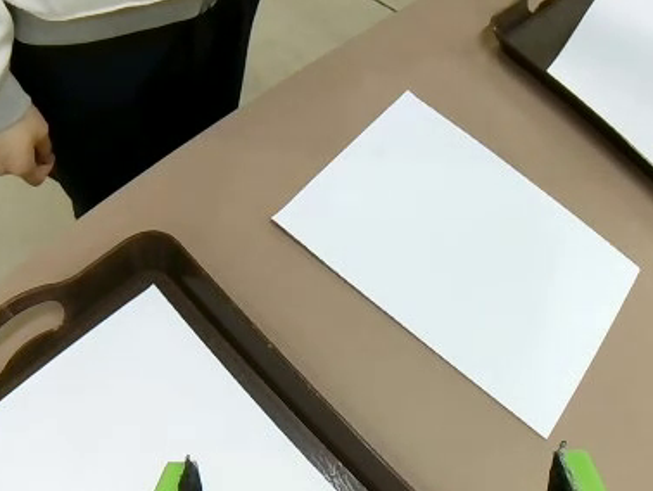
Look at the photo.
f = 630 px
Q1. Is the spot at pixel column 557, row 427 more remote from the camera than the spot at pixel column 494, row 76?
A1. No.

Q2. How far off is the spot at pixel column 90, row 51 from whoever took this picture? Reply in plain English.
A2. 57.9 centimetres.

Q3. Which one's further back, the spot at pixel column 595, row 87 or the spot at pixel column 47, row 275? Reply in plain English.
A3. The spot at pixel column 595, row 87 sits farther back.

Q4. Calculate the distance from the spot at pixel column 215, row 472 to the spot at pixel column 140, row 424. Reply in plain English.
A4. 6.6 centimetres or so.

Q5. Need depth of the spot at pixel column 140, row 424 from the camera. Reply in plain English.
A5. It's about 43.5 centimetres away.

Q6. What's the z-distance of the spot at pixel column 215, row 472 from the camera? Reply in plain English.
A6. Maybe 42.7 centimetres.

